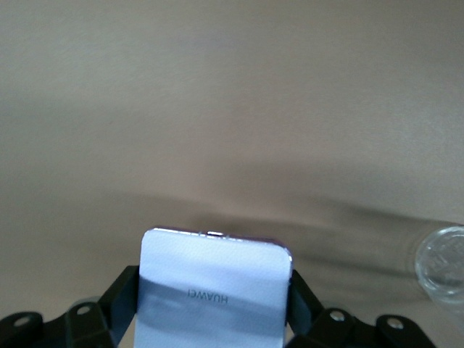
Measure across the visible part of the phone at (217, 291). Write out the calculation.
True size ≈ 7.1 cm
Opposite edges: (139, 286), (287, 297)
Size in pixels = √((287 - 139)² + (297 - 286)²) = 148 px
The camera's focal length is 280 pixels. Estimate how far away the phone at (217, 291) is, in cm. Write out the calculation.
Depth = focal length · true size / size in pixels = 280 · 7.1 / 148 = 13.4 cm
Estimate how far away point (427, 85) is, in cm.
19.1
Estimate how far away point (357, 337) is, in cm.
10.1
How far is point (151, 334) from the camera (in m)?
0.14
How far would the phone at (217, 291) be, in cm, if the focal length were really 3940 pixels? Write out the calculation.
Depth = focal length · true size / size in pixels = 3940 · 7.1 / 148 = 189.0 cm
